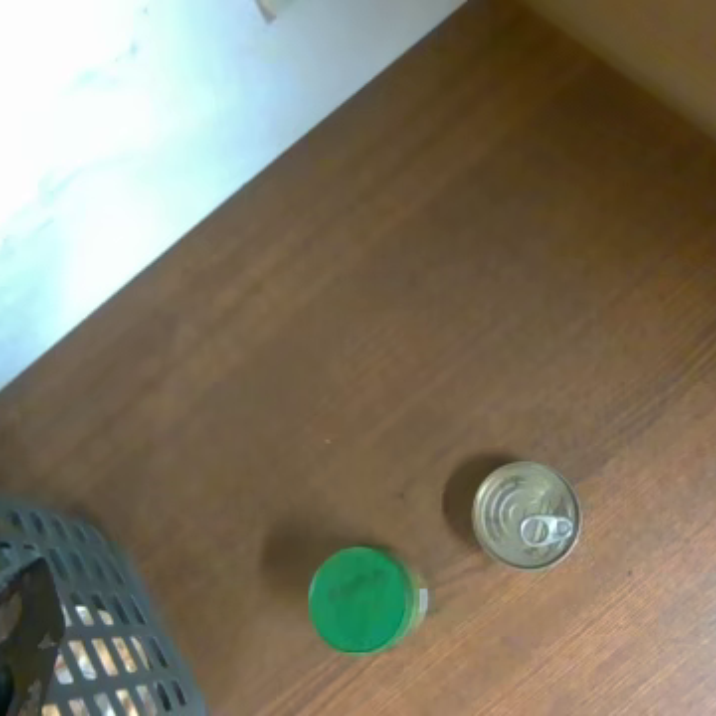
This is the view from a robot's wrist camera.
move needed by the fingertips to reach the green-lidded jar @ 362,601, gripper frame
Left by 0.9 in; down by 9.6 in; forward by 9.4 in
What is the lateral distance, with direction, from the gripper tips to the tin can @ 526,512?
Right by 3.5 in
Tell me how much farther the gripper must advance to line up with the tin can @ 526,512.
~11.8 in
